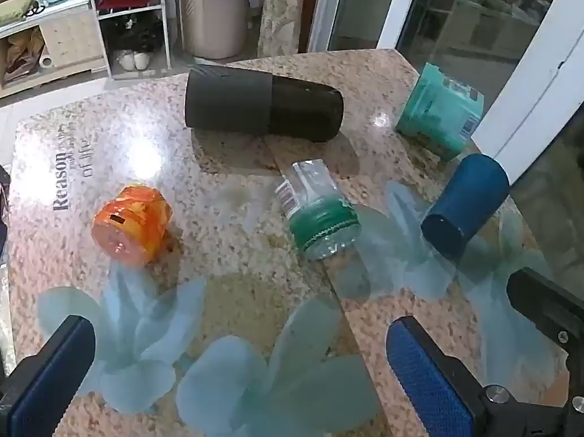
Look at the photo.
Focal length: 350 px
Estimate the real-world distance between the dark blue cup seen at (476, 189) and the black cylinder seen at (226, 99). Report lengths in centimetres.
Roughly 29.1 centimetres

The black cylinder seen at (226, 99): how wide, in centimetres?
Roughly 7.1 centimetres

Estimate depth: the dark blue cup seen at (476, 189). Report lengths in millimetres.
Roughly 323 millimetres

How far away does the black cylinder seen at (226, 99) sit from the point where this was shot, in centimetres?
Roughly 35.7 centimetres

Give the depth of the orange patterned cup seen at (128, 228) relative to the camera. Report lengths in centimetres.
Roughly 27.9 centimetres

